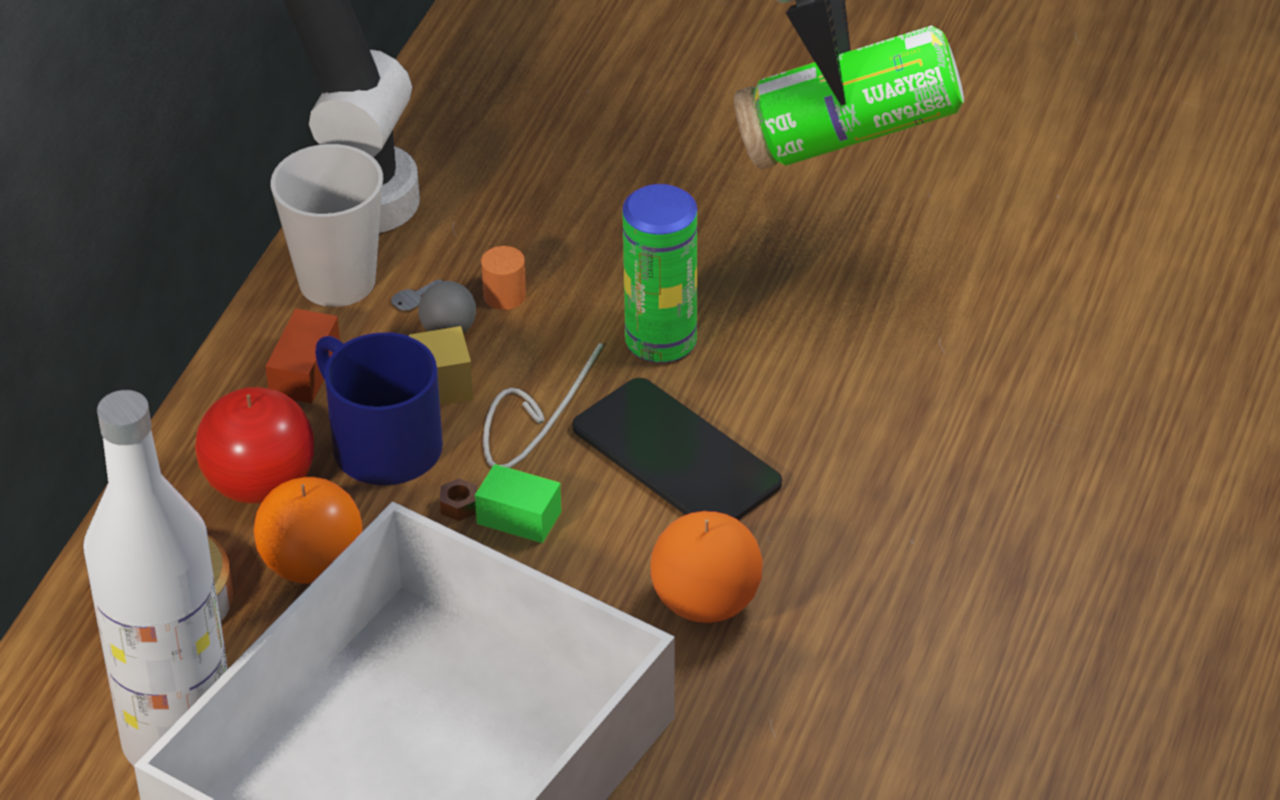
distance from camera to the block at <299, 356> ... 2.4 m
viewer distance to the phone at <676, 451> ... 2.3 m
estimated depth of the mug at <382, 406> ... 2.4 m
